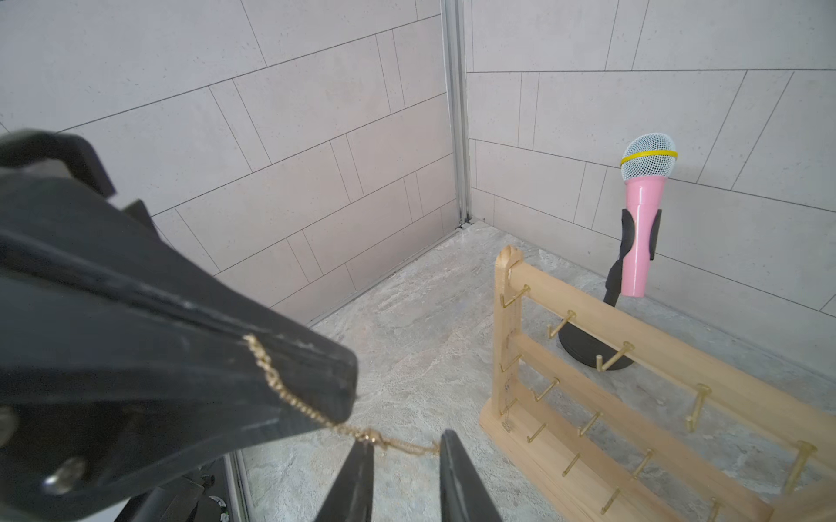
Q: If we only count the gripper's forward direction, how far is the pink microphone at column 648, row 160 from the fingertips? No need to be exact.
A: Around 11in to go.
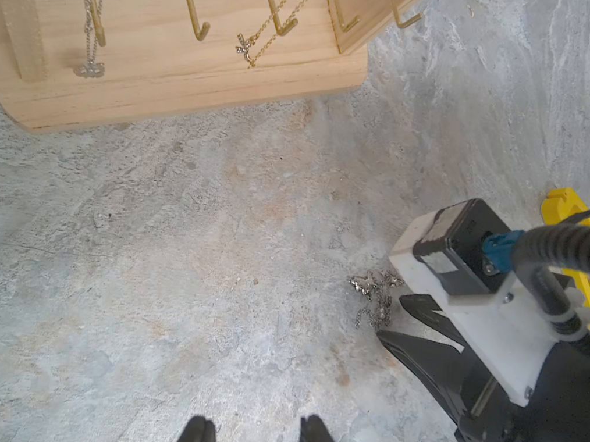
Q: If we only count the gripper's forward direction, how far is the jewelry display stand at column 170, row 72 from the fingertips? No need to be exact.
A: Around 7in to go.
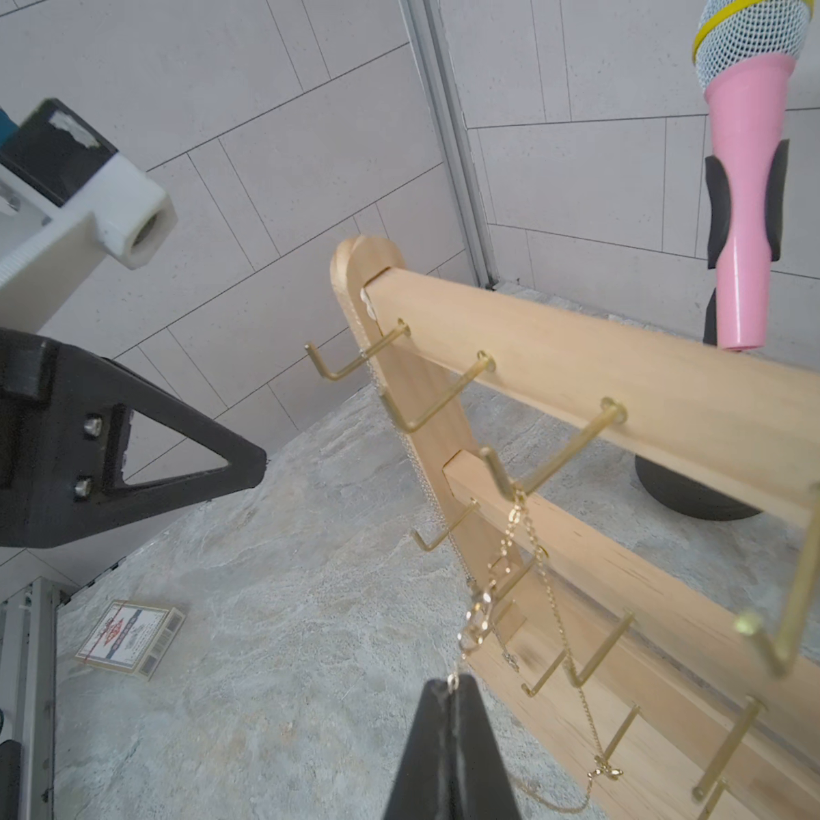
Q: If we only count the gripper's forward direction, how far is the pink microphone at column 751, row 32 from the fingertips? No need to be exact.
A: Around 9in to go.
